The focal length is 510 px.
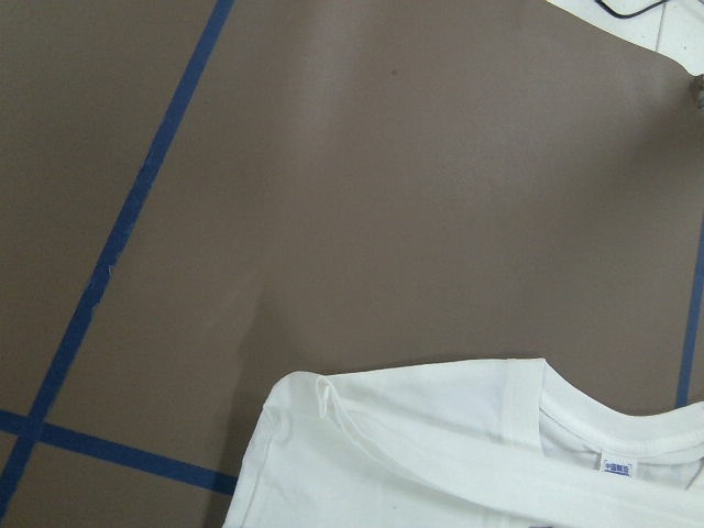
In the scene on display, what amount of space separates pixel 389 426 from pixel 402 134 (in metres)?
0.192

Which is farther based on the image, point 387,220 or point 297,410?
point 387,220

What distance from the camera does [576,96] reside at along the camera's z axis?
0.395 meters

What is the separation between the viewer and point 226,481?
28.7 cm

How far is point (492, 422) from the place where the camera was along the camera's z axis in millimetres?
331

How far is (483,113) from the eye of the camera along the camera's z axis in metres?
0.371

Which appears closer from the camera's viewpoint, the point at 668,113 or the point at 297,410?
the point at 297,410

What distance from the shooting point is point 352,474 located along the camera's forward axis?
11.96 inches

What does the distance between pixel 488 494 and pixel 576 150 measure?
254 millimetres

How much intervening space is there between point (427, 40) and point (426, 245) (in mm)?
153

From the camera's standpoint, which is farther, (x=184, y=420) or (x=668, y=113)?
(x=668, y=113)

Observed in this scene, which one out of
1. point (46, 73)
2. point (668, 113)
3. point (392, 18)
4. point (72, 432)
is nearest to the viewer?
point (72, 432)

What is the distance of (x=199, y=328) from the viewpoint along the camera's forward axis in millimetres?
297

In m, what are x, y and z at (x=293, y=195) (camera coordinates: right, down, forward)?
(-0.038, -0.046, 0.325)

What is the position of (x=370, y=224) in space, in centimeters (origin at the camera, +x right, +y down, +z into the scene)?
(1.1, -2.8, 33.4)

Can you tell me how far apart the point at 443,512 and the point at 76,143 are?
0.310 metres

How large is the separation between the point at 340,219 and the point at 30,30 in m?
0.216

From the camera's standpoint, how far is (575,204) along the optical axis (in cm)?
37.7

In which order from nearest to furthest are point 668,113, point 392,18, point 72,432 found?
point 72,432 → point 392,18 → point 668,113

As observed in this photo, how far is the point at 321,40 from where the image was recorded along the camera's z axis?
0.348m

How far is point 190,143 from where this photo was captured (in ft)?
1.030

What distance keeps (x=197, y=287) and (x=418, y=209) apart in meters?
0.151

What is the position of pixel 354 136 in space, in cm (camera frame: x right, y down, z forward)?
(0.1, -8.7, 34.2)
